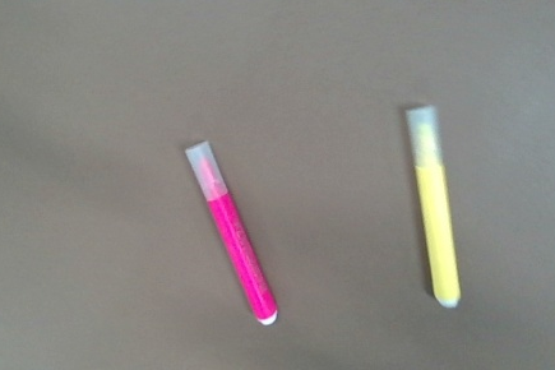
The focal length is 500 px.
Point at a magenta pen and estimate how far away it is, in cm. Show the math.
Location: (199, 155)
Endpoints: (196, 146), (271, 323)
Apparent span = sqrt((271 - 196)**2 + (323 - 146)**2) = 192 px
True span ~ 13.1 cm
Distance from the camera = focal length * true span / apparent span = 500 * 13.1 / 192 = 34.1 cm
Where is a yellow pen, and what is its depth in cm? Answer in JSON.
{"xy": [424, 130], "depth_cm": 29.3}
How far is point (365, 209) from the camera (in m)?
0.318
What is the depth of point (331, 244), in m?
0.328
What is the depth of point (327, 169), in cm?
31.2
